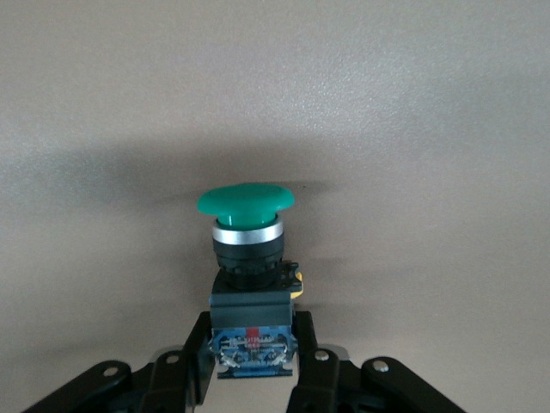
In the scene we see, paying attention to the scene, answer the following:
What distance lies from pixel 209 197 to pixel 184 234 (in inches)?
1.15

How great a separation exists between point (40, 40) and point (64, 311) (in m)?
0.122

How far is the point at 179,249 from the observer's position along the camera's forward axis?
0.509ft

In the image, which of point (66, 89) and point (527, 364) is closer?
point (66, 89)

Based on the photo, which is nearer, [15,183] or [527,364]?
[15,183]

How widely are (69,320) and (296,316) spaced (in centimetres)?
11.3

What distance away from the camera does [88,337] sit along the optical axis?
0.165 m

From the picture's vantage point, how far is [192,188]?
14.9 cm

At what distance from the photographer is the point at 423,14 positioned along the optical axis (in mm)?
134

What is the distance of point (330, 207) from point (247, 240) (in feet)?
0.140

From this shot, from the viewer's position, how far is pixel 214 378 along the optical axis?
17.0 centimetres

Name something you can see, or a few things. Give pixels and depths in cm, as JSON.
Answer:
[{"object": "green button", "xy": [245, 226], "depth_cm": 13.4}]

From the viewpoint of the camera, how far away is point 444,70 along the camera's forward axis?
0.139 metres

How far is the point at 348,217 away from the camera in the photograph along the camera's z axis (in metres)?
0.152

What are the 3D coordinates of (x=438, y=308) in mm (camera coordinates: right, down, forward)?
(80, 49, 162)

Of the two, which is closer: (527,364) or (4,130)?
(4,130)

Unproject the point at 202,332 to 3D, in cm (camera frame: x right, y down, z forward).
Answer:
(-3.1, 5.2, 13.7)

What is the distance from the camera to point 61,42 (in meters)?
0.136
